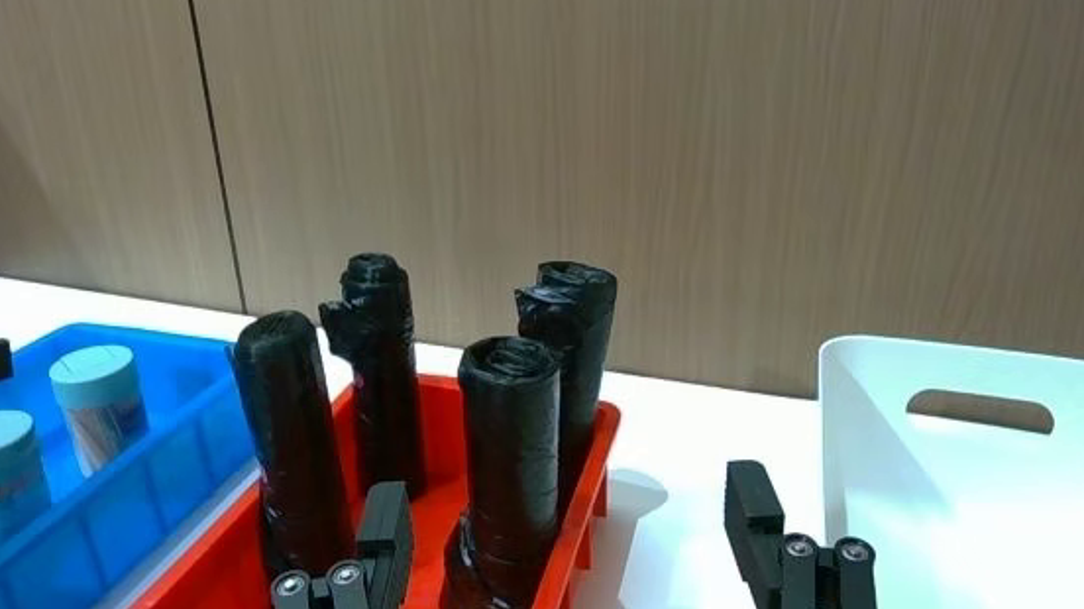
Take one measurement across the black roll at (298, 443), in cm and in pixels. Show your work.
Actual span ≈ 3.7 cm
Opposite edges: (255, 450), (332, 438)
Apparent span = √((332 − 255)² + (450 − 438)²) = 78 px
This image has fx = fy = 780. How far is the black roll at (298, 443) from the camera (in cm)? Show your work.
Distance from the camera = focal length × actual span / apparent span = 780 × 3.7 / 78 = 37.0 cm
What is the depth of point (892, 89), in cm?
51.7
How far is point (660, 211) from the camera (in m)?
0.598
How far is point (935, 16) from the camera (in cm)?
49.4
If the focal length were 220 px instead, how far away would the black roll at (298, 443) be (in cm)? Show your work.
Distance from the camera = focal length × actual span / apparent span = 220 × 3.7 / 78 = 10.4 cm
